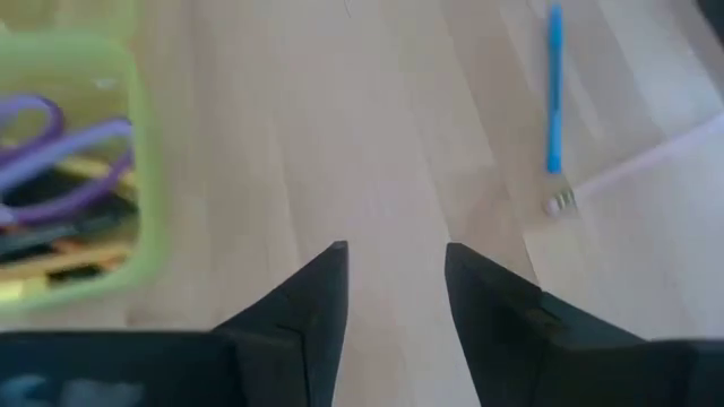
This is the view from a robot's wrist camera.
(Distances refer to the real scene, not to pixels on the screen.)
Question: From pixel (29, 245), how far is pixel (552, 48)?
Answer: 37.3cm

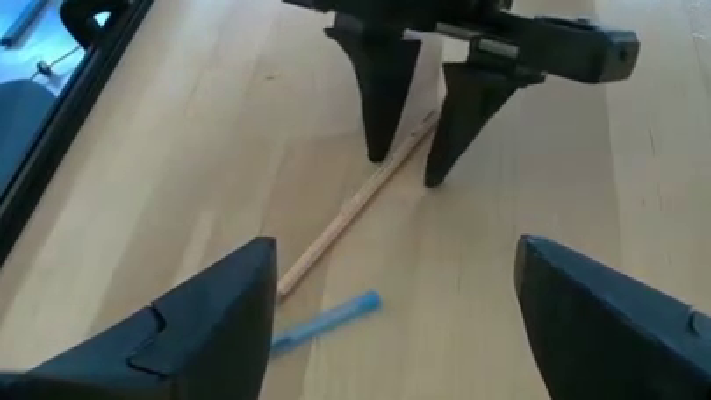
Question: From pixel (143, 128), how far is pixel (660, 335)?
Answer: 41.3cm

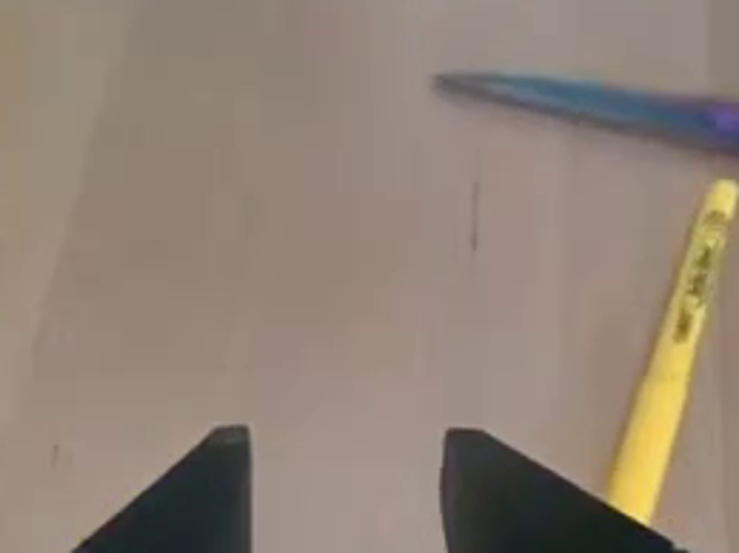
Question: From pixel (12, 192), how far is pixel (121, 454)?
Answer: 8.2cm

